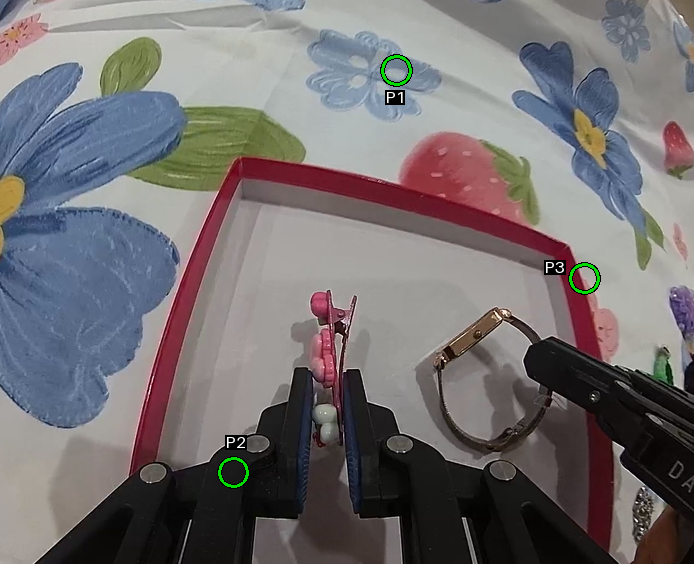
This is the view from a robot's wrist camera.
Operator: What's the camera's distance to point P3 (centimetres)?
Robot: 21.6
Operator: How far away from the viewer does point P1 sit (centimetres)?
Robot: 24.5
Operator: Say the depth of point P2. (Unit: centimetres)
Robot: 6.5
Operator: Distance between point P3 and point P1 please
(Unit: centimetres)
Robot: 22.7
